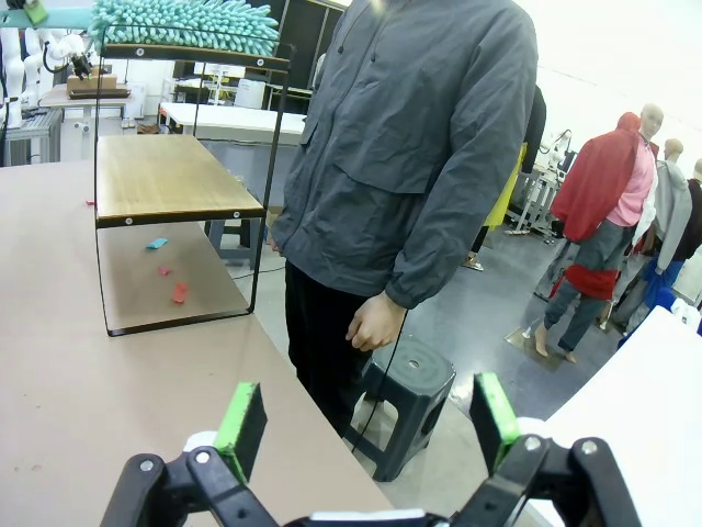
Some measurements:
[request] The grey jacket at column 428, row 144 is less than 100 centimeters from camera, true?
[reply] yep
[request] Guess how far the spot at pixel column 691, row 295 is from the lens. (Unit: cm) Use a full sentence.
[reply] The z-distance from the camera to the spot at pixel column 691, row 295 is 381.6 centimeters.
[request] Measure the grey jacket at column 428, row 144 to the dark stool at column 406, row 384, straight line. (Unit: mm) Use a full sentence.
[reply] distance from the grey jacket at column 428, row 144 to the dark stool at column 406, row 384 is roughly 801 millimeters
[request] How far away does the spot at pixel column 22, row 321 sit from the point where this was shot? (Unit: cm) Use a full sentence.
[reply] The distance from the camera to the spot at pixel column 22, row 321 is 39.4 centimeters.
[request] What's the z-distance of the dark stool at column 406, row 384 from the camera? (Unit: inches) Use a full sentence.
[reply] The dark stool at column 406, row 384 is at a depth of 46.0 inches.
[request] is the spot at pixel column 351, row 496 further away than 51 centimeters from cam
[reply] nope
